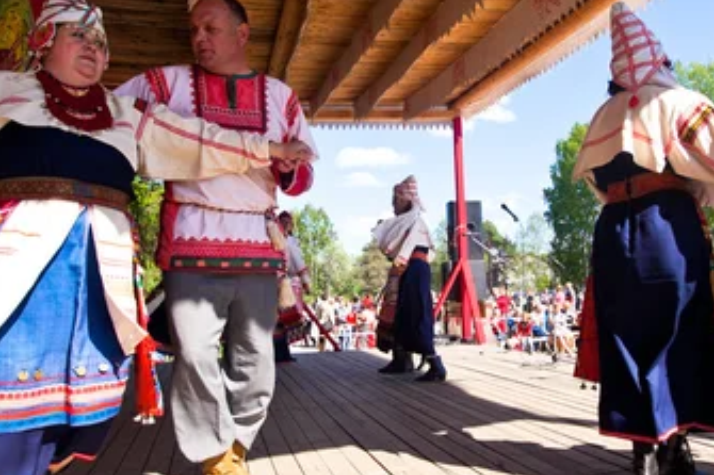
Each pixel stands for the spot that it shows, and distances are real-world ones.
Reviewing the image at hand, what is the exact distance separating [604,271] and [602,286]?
6 centimetres

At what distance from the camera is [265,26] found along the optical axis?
622 centimetres

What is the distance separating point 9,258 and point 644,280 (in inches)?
81.0

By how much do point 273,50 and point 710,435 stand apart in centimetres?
550

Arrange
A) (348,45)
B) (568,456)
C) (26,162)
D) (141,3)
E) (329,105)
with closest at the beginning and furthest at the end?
1. (26,162)
2. (568,456)
3. (141,3)
4. (348,45)
5. (329,105)

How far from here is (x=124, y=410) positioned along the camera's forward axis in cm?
476

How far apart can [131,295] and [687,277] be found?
1.94 meters

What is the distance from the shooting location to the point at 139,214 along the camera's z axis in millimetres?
8602

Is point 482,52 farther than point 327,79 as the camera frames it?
No

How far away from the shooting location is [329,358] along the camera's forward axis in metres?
7.75

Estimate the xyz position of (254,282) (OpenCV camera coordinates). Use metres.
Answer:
(-0.38, 0.17, 2.46)

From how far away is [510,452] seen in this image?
2.84m

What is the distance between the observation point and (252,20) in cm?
606

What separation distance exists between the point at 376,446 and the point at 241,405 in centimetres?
93

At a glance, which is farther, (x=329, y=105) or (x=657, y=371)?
(x=329, y=105)

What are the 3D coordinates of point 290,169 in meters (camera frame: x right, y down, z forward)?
(-0.25, -0.27, 2.49)

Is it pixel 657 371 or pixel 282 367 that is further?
pixel 282 367

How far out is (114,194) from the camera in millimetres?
2162

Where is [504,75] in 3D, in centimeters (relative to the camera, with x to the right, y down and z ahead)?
(164, -179, 669)

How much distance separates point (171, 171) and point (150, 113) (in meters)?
0.21

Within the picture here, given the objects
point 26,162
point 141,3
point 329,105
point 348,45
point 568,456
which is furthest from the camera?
point 329,105

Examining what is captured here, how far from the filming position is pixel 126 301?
2.07 metres

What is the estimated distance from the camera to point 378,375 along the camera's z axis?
5956 millimetres
